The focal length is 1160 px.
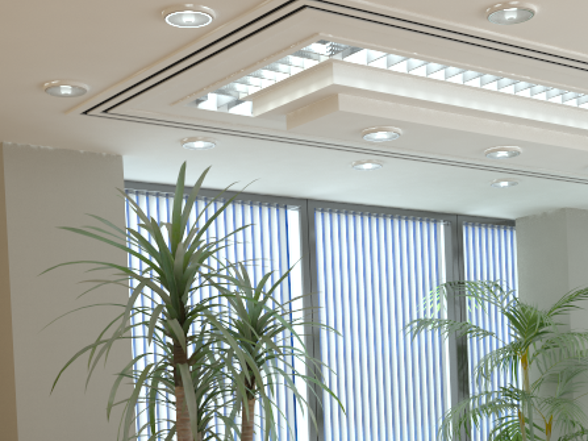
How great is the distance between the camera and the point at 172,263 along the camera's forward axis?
340 cm

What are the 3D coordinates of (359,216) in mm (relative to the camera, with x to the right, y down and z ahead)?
(546, -27, 9790)

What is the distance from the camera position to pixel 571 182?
9007 mm

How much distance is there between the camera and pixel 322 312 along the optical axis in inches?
370

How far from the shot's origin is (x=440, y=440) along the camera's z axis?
991 centimetres

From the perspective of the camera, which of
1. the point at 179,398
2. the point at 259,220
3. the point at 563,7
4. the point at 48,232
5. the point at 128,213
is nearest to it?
the point at 179,398

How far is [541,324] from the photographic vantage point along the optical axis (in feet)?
30.2

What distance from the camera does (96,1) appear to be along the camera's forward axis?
5.06 metres

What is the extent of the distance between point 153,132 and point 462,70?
6.44 feet

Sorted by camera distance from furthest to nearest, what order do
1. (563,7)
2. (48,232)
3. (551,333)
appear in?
(551,333), (48,232), (563,7)

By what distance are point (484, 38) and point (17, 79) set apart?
2.29 meters

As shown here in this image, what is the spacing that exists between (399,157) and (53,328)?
2559 mm

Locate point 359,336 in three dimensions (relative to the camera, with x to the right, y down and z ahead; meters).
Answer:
(0.54, 0.95, 9.63)

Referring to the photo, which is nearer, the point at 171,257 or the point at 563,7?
the point at 171,257

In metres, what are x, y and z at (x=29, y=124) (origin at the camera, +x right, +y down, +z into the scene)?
(-1.49, -0.52, 6.89)

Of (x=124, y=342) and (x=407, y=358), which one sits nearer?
(x=124, y=342)

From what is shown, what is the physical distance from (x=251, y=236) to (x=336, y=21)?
157 inches

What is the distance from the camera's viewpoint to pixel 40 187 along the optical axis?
24.1ft

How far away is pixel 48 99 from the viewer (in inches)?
252

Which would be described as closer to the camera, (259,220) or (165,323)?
(165,323)

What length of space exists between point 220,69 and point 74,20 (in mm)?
935

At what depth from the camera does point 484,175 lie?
8726mm

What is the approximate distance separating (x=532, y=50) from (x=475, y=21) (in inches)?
21.0
